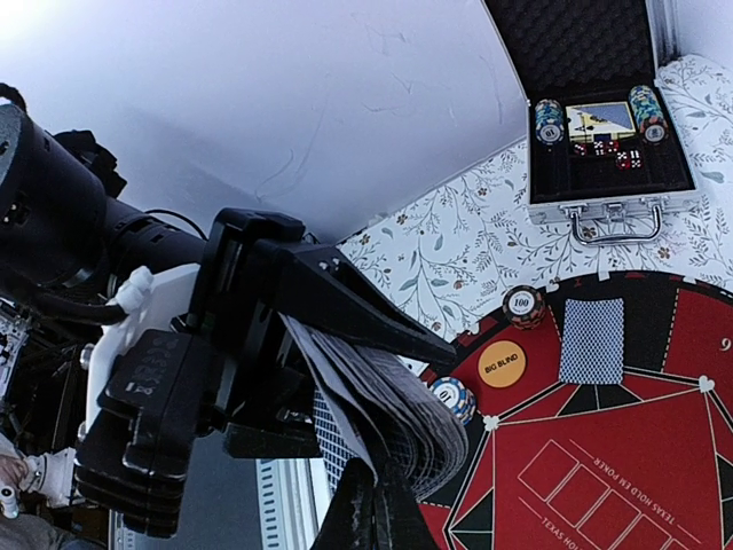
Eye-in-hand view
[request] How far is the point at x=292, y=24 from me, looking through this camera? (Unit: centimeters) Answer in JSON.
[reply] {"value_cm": 41.4}
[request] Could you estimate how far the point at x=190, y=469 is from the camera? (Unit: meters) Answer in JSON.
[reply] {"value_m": 0.509}
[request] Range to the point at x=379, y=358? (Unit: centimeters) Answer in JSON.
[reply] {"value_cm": 13.3}
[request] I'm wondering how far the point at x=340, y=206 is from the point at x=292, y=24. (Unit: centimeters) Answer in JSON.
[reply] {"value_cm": 30.4}
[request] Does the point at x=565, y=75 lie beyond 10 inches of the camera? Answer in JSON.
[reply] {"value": true}
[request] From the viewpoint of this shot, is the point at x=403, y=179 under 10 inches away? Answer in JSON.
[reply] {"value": false}
